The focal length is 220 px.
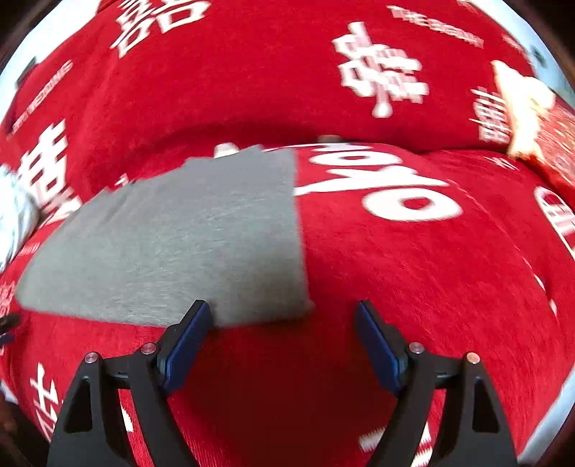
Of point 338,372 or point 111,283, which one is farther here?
point 111,283

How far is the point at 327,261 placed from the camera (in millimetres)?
154

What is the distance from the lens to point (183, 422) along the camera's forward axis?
83 mm

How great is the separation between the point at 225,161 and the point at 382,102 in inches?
11.47

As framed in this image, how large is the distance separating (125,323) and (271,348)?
110 mm

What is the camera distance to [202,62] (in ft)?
0.845

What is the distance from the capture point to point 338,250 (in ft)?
0.526

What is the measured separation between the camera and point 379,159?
0.962 feet

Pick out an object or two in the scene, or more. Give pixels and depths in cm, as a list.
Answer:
- flat grey fabric garment (173, 237): 18.4 cm
- red printed plush cover (413, 269): 14.0 cm

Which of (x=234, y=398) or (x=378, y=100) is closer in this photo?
(x=234, y=398)

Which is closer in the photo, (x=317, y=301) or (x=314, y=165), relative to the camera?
(x=317, y=301)

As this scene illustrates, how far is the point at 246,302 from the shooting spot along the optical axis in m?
0.132

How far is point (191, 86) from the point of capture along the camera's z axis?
27.4 cm

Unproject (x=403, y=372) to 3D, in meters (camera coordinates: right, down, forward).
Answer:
(0.044, 0.046, 0.061)

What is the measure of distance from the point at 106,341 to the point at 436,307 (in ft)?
0.773

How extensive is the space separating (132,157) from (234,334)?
0.418m

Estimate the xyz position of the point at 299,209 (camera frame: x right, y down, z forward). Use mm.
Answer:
(16, -32, 202)

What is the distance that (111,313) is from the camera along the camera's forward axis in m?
0.132
